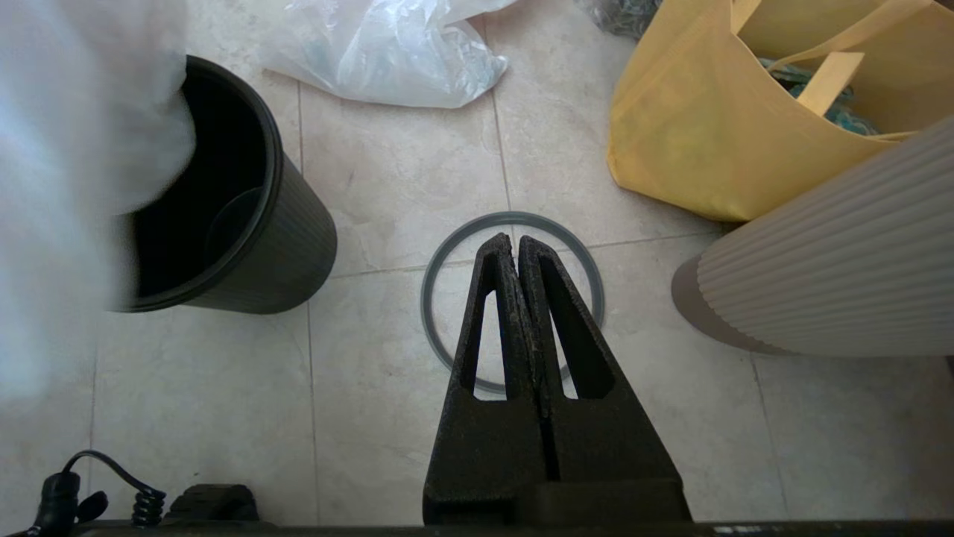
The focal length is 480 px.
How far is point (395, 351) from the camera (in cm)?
66.5
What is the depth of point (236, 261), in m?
0.419
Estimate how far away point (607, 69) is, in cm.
74.5
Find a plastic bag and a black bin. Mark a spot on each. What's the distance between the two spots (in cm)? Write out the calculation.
Plastic bag: pixel (382, 51), depth ≈ 66.7 cm
Black bin: pixel (233, 206), depth ≈ 70.6 cm
Gap in the image plane ≈ 31.2 cm
Depth gap = 70.6 − 66.7 = 3.9 cm
Straight-line distance = √(gap in the image plane² + depth gap²) = √(31.2² + 3.9²) = 31.4 cm
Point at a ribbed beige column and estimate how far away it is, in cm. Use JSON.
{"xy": [826, 278], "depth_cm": 39.8}
